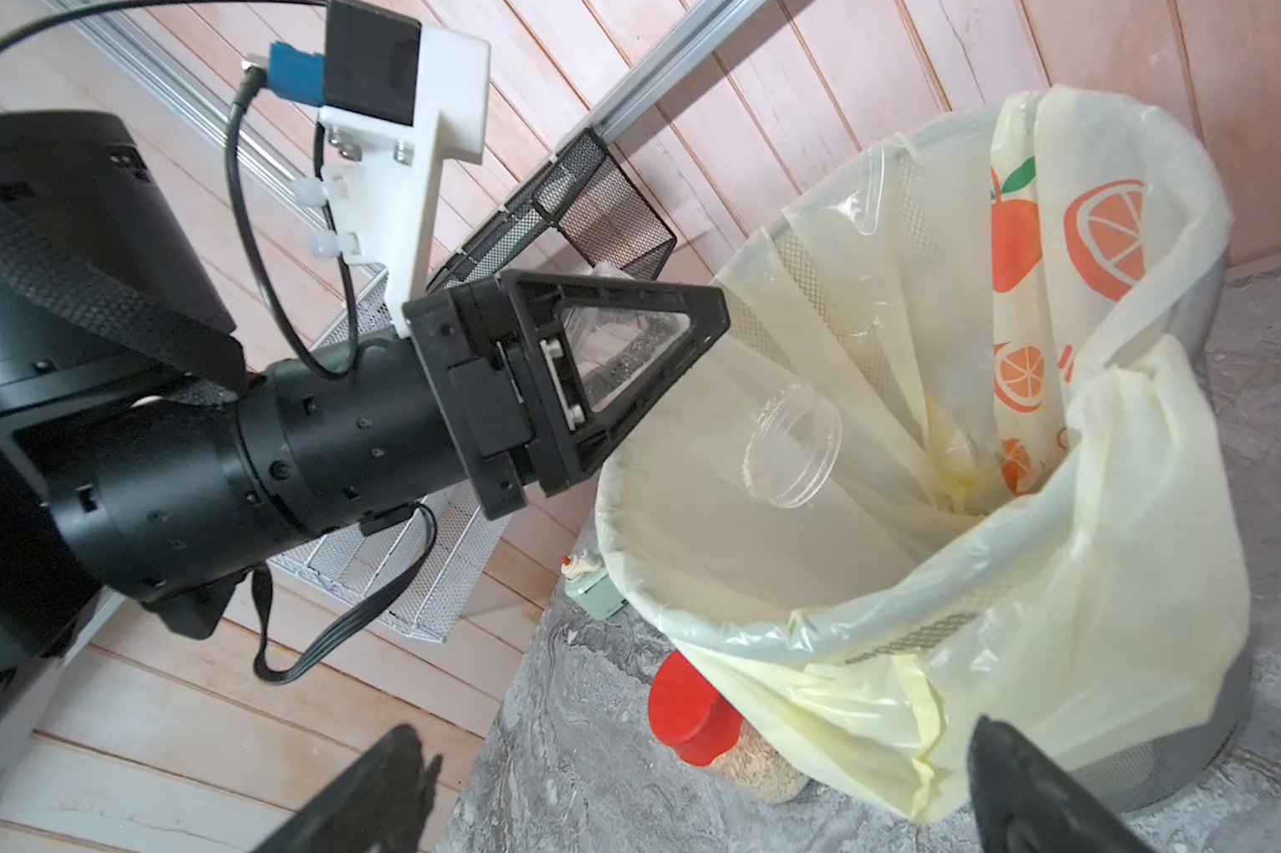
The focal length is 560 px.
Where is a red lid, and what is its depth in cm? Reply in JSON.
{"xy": [695, 721], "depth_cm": 36.8}
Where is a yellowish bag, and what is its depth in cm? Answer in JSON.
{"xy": [891, 609], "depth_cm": 15.1}
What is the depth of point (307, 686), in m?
0.69
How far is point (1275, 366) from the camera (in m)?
0.38
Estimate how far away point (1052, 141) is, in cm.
23.0
